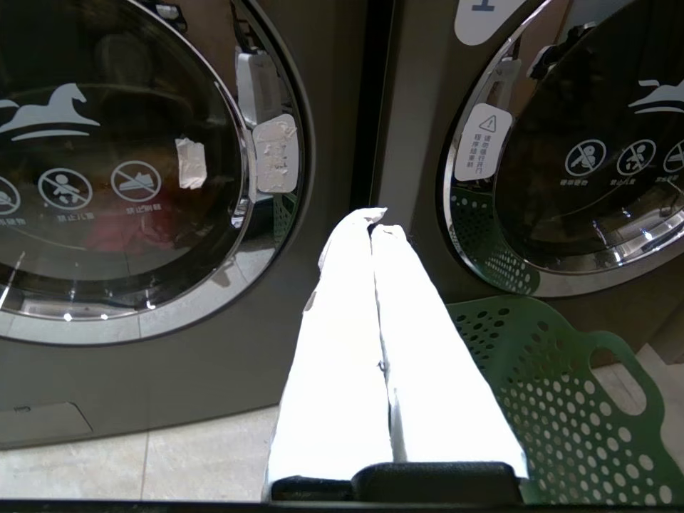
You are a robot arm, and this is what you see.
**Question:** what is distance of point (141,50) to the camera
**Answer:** I'd estimate 17.0 inches.

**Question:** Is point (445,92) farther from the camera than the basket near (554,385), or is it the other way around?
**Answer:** The basket near (554,385).

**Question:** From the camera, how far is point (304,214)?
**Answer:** Its depth is about 24.4 inches.

